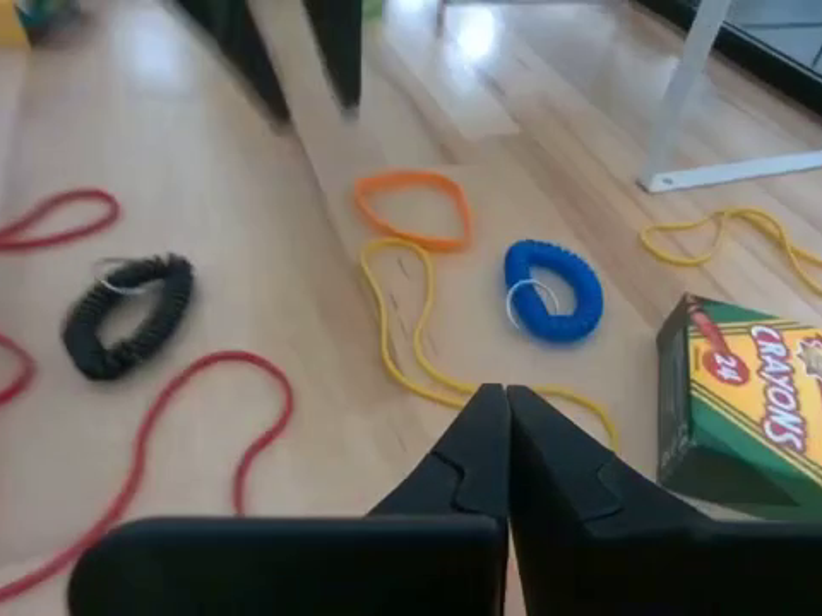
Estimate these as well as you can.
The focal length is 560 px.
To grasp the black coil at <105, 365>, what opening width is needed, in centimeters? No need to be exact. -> 5 centimeters.
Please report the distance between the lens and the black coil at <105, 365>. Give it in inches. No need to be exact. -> 7 inches.
